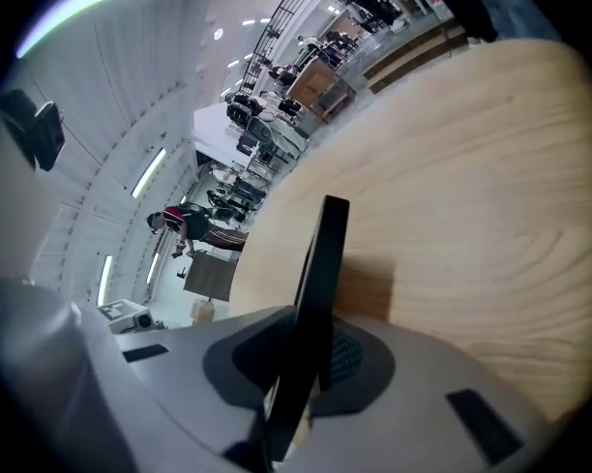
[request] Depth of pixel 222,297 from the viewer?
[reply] 1552 millimeters
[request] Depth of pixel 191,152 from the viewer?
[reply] 3821 millimeters
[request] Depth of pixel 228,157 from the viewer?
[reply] 4066 millimeters
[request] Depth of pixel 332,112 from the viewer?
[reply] 1824 millimeters
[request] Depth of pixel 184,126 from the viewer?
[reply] 2765 millimeters
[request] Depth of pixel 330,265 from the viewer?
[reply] 79 millimeters
